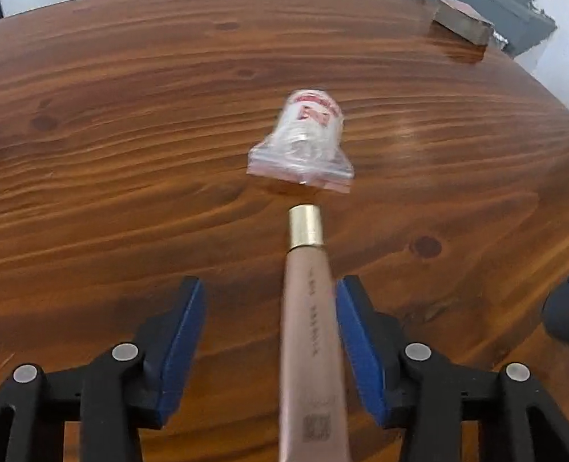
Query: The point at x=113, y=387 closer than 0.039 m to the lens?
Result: no
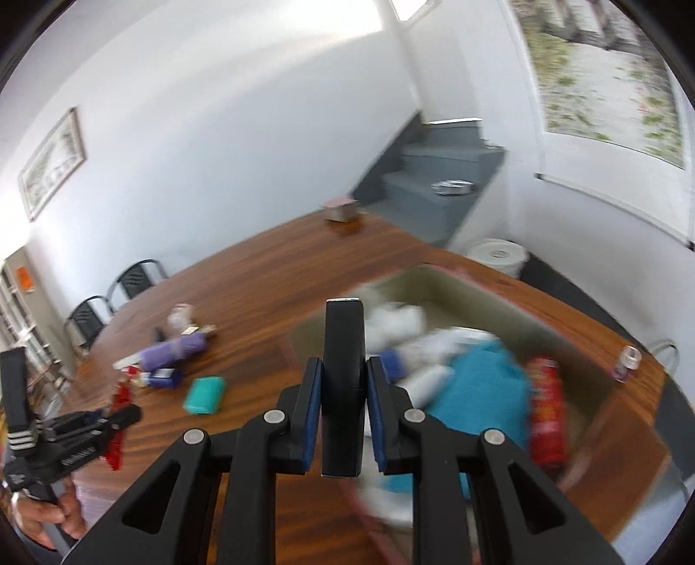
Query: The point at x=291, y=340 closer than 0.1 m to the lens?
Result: no
